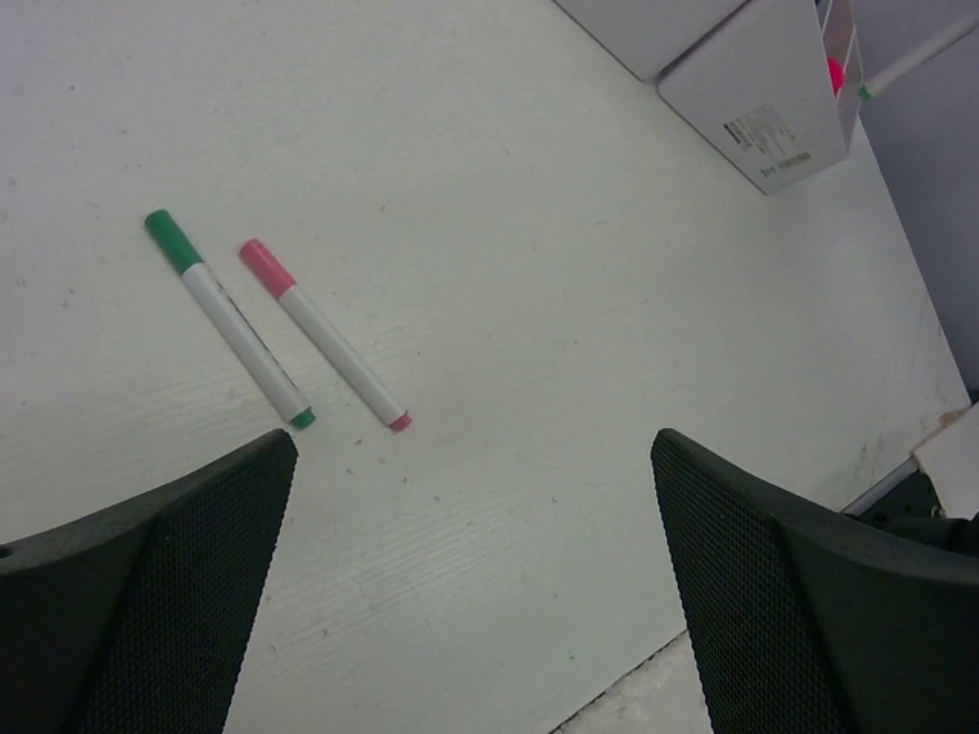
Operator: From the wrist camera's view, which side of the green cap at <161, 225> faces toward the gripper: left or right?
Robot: right
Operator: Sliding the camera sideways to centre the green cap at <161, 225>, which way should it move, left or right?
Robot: left
